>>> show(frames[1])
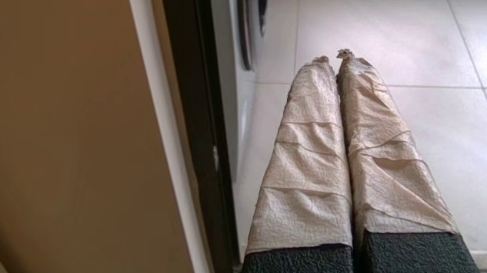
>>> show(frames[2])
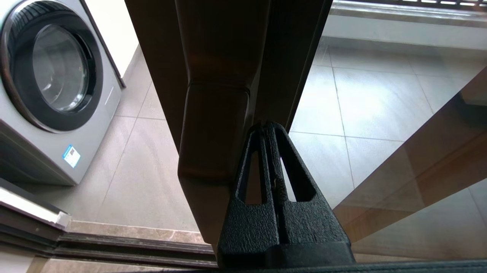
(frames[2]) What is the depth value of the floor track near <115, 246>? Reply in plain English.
About 103.1 centimetres from the camera.

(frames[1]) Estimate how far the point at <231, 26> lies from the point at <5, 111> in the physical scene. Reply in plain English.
roughly 51.2 centimetres

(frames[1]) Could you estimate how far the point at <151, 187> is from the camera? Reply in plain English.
Its depth is about 71.9 centimetres.

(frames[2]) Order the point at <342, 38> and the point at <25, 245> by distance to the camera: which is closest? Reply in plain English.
That's the point at <25, 245>.

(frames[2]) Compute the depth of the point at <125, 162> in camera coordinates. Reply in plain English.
It's about 128.3 centimetres away.

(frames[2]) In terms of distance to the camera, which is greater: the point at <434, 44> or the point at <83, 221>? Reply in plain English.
My answer is the point at <434, 44>.

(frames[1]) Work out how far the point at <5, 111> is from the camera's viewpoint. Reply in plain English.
I'd estimate 65.5 centimetres.

